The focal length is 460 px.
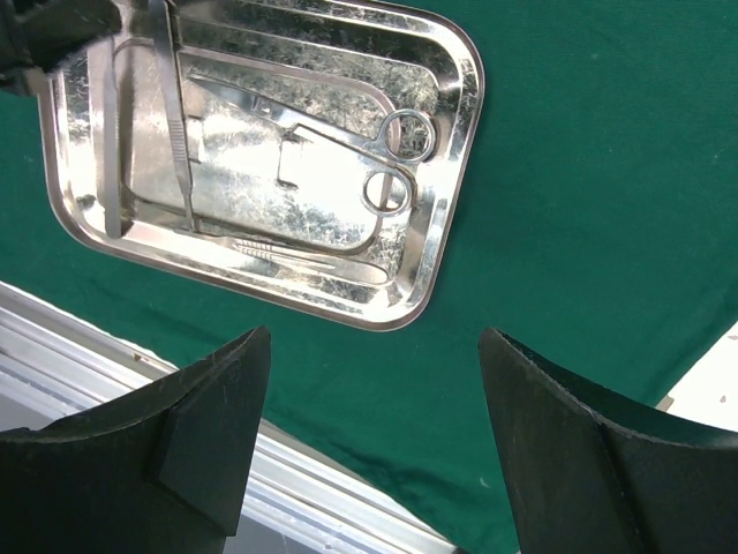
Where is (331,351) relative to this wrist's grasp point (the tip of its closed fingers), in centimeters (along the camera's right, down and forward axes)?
(-2.8, 2.5, 13.9)

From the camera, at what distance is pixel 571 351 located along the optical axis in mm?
252

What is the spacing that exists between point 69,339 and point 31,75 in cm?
23.2

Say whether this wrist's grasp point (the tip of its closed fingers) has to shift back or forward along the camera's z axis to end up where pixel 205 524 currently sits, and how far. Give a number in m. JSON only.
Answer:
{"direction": "back", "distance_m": 0.055}

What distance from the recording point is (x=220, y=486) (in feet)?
0.337

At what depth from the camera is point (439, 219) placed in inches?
9.39

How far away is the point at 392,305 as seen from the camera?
26.4 centimetres

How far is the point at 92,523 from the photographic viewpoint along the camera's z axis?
61 millimetres

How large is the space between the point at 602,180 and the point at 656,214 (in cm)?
3.1

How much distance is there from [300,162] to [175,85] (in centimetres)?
8.1

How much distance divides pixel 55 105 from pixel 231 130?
11.3 cm

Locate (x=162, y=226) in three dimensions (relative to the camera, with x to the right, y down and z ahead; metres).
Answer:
(-0.135, -0.036, 0.282)

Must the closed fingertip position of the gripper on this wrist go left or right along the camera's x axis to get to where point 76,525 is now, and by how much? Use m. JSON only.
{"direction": "left", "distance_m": 0.038}

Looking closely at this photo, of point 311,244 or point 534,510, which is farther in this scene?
point 311,244

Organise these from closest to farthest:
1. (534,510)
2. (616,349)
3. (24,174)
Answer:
(534,510), (616,349), (24,174)

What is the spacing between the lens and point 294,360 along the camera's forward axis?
0.975ft

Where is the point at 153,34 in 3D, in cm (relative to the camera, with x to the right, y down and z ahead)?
(-12.0, -13.4, 23.9)

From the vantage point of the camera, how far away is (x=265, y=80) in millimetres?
235

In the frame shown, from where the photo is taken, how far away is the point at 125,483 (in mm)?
65

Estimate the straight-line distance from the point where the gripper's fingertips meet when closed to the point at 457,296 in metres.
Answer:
0.116

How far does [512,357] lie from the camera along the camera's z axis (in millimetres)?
114

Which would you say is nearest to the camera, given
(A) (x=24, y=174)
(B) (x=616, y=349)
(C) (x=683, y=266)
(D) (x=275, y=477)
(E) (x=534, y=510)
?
(E) (x=534, y=510)

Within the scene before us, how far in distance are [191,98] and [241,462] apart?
8.21 inches

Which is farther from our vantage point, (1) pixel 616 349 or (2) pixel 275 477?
(2) pixel 275 477

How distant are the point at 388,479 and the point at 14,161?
0.320m

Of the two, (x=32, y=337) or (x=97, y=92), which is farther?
(x=32, y=337)

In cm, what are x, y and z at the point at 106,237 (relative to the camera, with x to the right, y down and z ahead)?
(-17.7, -3.1, 29.3)
